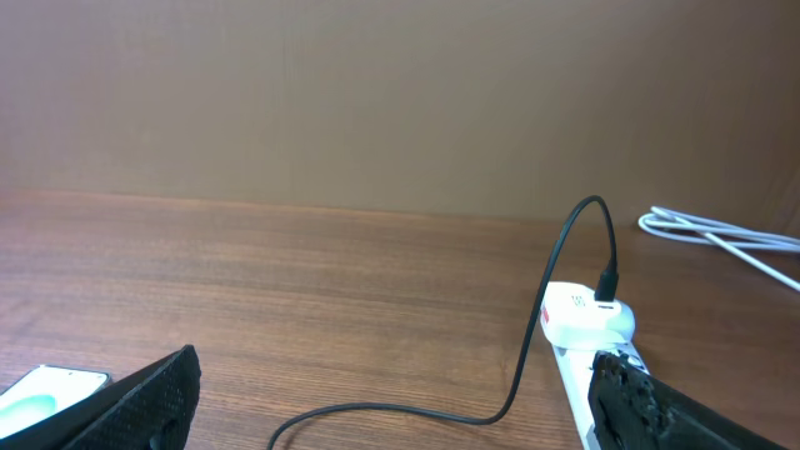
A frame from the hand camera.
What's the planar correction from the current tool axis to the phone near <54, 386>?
The gripper should go 26.3 cm to the left and 17.0 cm down.
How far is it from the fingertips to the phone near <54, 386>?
34.9 cm from the fingertips.
